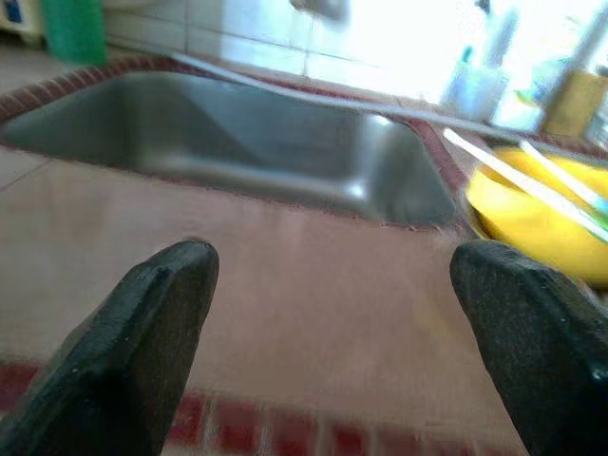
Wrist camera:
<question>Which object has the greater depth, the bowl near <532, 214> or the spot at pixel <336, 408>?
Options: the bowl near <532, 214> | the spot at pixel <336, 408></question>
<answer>the bowl near <532, 214></answer>
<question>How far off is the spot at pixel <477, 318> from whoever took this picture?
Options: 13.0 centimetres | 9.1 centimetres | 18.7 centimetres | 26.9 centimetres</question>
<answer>9.1 centimetres</answer>
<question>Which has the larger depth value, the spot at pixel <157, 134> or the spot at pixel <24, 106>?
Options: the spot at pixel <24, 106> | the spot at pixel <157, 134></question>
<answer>the spot at pixel <157, 134></answer>
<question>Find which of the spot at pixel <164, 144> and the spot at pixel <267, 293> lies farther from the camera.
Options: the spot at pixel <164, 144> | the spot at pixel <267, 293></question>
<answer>the spot at pixel <164, 144></answer>
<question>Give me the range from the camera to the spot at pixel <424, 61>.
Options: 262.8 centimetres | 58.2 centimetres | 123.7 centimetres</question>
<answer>58.2 centimetres</answer>
